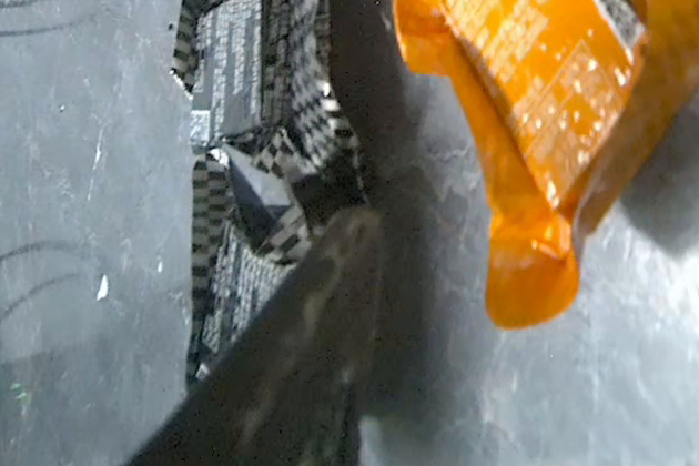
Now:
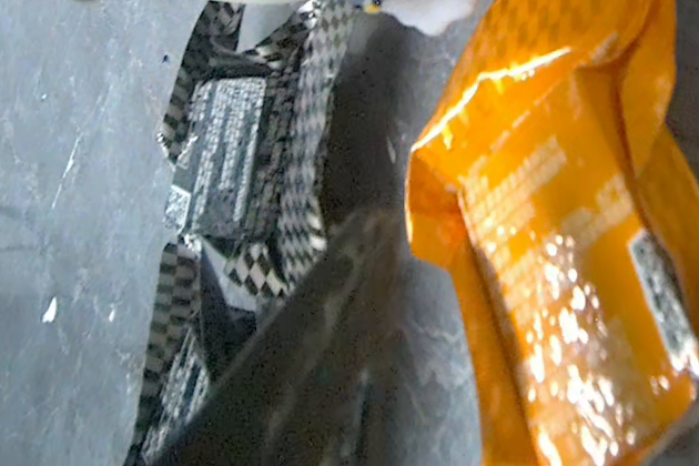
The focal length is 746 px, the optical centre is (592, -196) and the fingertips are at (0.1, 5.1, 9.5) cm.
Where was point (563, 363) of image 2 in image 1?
[543, 96]
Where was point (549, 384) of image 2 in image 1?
[534, 119]
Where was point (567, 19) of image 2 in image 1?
out of view
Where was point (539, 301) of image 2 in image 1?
[517, 57]
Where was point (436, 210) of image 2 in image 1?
[425, 31]
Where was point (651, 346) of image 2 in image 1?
[609, 46]
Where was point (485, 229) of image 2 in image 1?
[465, 22]
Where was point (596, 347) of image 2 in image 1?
[566, 70]
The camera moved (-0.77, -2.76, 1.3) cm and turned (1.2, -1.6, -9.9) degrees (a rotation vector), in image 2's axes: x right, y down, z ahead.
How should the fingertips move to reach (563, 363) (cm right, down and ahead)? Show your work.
In image 1: (543, 96)
Lens distortion: small
Corrected for the turn = (543, 96) rotated by (-1.2, 1.6, 9.9) degrees = (512, 102)
Disparity in y = 102 − 363 = -261 px
Pixels from centre = 102 − (-196) = 298 px
Depth = (focal length × move down − pixels from centre × move ahead) / disparity = (746 × (-2.76) − 298 × 1.3) / (-261) = (-2058.96 − 387.4) / (-261) = -2446.36 / (-261) = 9.4 cm
Right of the camera ≈ -0.4 cm
Down from the camera ≈ 6.6 cm
From the fingertips = (right, down, depth) − fingertips = (-0.4, 6.6, 9.4) − (0.1, 5.1, 9.5) = (-0.5, 1.5, -0.1) cm
Between the fingers? maybe
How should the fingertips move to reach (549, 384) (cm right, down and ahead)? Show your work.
In image 1: (534, 119)
Lens distortion: small
Corrected for the turn = (534, 119) rotated by (-1.2, 1.6, 9.9) degrees = (499, 124)
Disparity in y = 124 − 384 = -260 px
Pixels from centre = 124 − (-196) = 320 px
Depth = (focal length × move down − pixels from centre × move ahead) / disparity = (746 × (-2.76) − 320 × 1.3) / (-260) = (-2058.96 − 416) / (-260) = -2474.96 / (-260) = 9.5 cm
Right of the camera ≈ -0.5 cm
Down from the camera ≈ 6.9 cm
From the fingertips = (right, down, depth) − fingertips = (-0.5, 6.9, 9.5) − (0.1, 5.1, 9.5) = (-0.6, 1.8, 0.0) cm
Between the fingers? maybe
